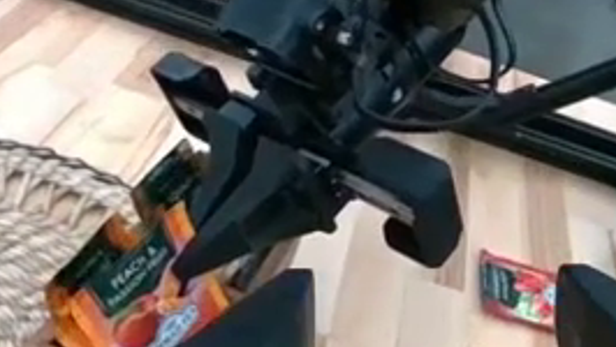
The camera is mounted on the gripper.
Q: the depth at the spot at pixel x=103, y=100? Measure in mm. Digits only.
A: 597
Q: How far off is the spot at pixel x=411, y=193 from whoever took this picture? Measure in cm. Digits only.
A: 31.9
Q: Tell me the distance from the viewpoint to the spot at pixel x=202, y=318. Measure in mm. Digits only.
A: 383
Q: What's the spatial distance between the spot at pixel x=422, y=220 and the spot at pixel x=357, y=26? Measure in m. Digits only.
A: 0.100
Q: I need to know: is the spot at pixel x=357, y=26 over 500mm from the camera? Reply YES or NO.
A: NO
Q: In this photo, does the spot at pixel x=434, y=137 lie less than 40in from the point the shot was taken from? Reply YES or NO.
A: YES
